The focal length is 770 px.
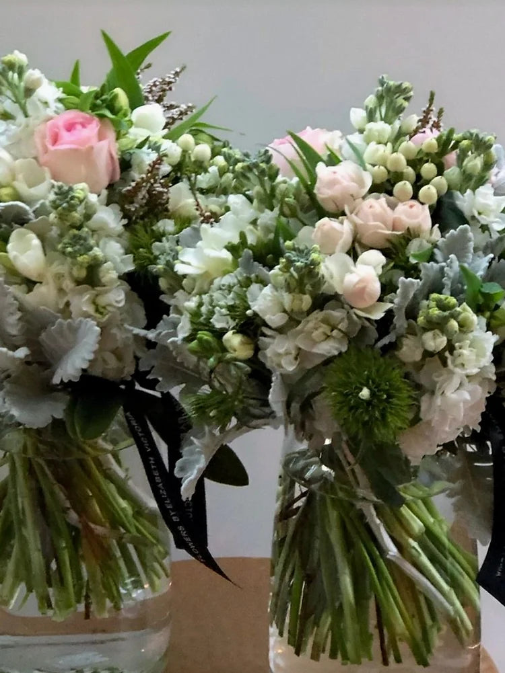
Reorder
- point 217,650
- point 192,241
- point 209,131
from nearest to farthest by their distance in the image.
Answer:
point 192,241, point 217,650, point 209,131

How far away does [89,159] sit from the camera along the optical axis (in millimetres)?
574

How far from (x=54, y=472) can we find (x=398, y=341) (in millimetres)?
331

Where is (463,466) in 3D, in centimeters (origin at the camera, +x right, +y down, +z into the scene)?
(16, 10, 60)

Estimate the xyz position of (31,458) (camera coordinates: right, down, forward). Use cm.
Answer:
(-19, 10, 66)

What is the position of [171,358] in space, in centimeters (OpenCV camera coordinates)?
(-6, 2, 58)

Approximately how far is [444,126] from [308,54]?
0.20 metres

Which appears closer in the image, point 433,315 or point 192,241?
point 433,315

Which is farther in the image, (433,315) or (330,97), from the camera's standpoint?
(330,97)

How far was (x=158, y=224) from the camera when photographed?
23.5 inches

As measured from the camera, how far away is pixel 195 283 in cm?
54

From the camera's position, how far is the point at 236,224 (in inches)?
21.4

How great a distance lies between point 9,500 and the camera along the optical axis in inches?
26.2

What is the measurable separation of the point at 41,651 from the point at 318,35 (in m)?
0.80

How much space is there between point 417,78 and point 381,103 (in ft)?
1.67

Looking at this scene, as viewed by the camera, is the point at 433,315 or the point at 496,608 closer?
the point at 433,315

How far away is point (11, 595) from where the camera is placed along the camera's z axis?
681 mm

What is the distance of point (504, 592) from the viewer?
1.89 feet

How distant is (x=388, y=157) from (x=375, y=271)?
9cm

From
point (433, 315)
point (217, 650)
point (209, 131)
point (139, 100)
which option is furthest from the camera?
point (209, 131)

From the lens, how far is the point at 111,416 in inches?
23.0

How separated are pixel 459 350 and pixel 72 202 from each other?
0.90 feet

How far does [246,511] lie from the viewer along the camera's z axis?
1.13 meters
